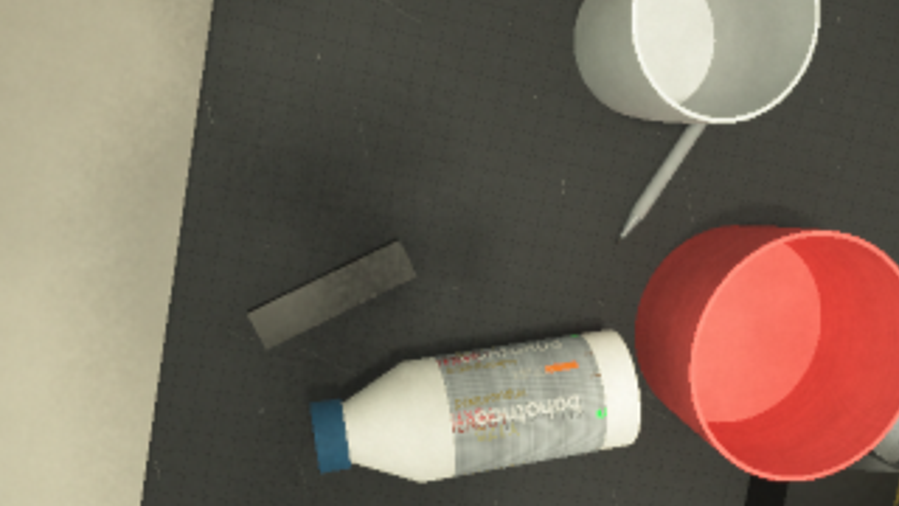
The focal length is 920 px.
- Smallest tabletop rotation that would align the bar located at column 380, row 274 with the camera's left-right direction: 25°
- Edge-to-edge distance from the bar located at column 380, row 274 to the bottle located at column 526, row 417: 2.9 cm
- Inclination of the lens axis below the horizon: 78°
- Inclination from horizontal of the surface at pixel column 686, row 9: 0°
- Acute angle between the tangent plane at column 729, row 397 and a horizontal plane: 0°
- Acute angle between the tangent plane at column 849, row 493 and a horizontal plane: 0°
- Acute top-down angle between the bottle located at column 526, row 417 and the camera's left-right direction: 6°
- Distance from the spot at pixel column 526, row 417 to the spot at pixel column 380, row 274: 8.8 cm
